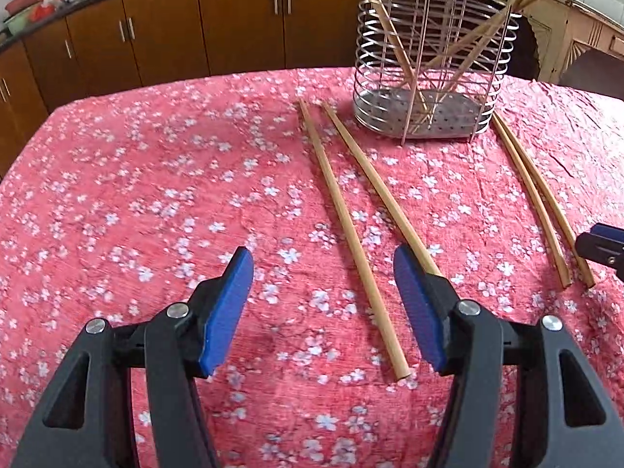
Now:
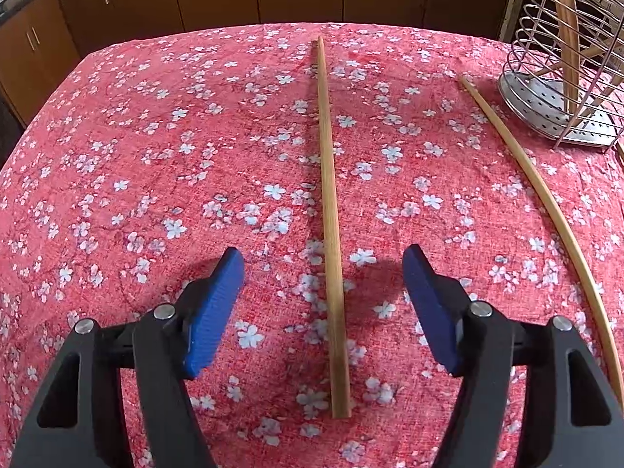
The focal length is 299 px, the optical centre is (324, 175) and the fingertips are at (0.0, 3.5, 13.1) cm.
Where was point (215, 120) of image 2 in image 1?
[142, 153]
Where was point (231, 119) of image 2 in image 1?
[152, 152]
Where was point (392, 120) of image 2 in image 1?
[257, 141]
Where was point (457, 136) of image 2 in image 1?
[305, 146]
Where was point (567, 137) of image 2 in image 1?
[415, 133]
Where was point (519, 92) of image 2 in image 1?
[360, 104]
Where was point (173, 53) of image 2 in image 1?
[119, 108]
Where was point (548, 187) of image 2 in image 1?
[381, 174]
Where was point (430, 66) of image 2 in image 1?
[302, 98]
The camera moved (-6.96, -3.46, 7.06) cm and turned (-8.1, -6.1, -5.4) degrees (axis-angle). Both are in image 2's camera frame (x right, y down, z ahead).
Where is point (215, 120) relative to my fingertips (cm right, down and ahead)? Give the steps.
In image 1: (142, 153)
Lens distortion: too large to triangulate
Depth by eye ≈ 18.1 cm
Right of the camera ≈ -7.0 cm
Down from the camera ≈ -3.5 cm
Offset = (right, down, depth) - fingertips = (-7.0, -3.5, 18.1) - (0.0, 3.5, 13.1) = (-7.0, -7.0, 5.0) cm
Is that point where the fingertips would close? no
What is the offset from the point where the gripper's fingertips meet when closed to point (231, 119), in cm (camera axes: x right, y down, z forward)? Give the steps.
In image 1: (152, 152)
Lens distortion: too large to triangulate
Depth by eye ≈ 18.2 cm
Right of the camera ≈ -5.9 cm
Down from the camera ≈ -3.6 cm
Offset = (right, down, depth) - fingertips = (-5.9, -3.6, 18.2) - (0.0, 3.5, 13.1) = (-5.9, -7.1, 5.1) cm
Is that point where the fingertips would close? no
